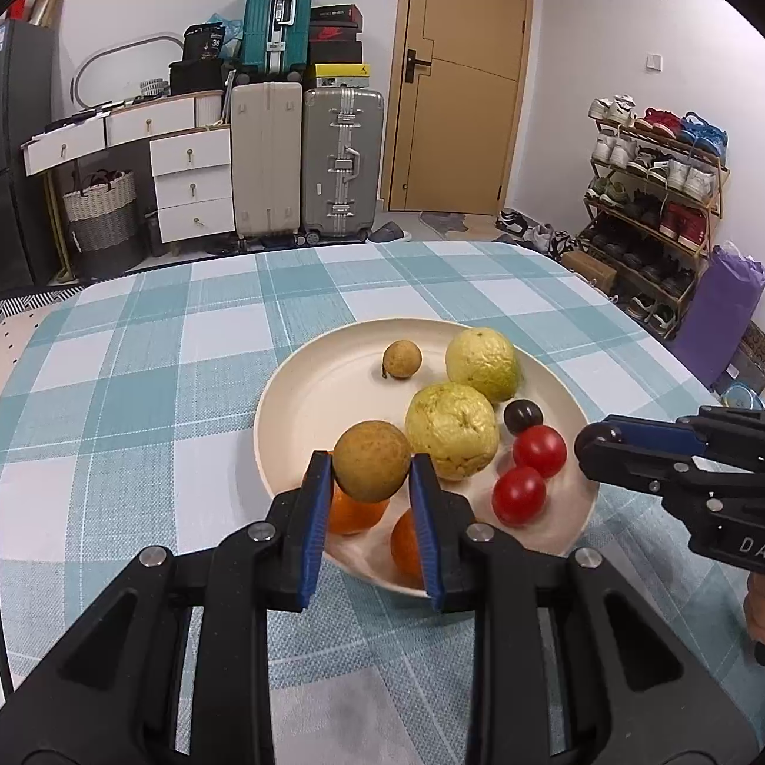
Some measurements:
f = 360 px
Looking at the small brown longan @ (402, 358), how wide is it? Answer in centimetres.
The small brown longan @ (402, 358): about 3.0 centimetres.

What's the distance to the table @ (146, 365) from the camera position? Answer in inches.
10.7 inches from the camera.

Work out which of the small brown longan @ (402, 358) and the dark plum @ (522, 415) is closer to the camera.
The dark plum sits closer.

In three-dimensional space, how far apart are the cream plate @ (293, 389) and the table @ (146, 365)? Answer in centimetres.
Approximately 14.6 centimetres.

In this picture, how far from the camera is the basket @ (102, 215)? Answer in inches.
I'd say 48.6 inches.

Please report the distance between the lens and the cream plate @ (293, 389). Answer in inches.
It's about 9.5 inches away.

